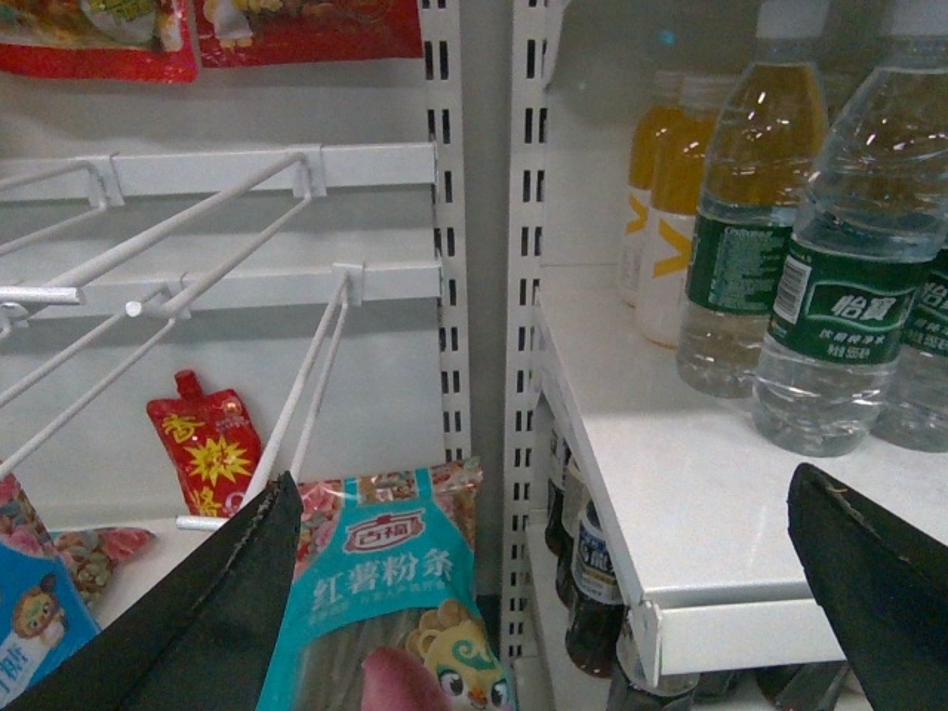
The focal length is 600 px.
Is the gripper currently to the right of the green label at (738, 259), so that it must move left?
no
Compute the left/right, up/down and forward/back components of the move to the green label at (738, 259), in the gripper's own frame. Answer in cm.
The fingertips will meet the green label at (738, 259) after a gripper-frame move of 13.6 cm to the right, 5.0 cm down and 24.8 cm forward.
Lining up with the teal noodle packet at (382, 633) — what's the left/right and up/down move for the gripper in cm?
It needs 8.9 cm to the left and 34.2 cm down.
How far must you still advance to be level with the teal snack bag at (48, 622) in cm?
17.2 cm.
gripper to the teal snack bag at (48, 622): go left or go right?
Left, that's it.
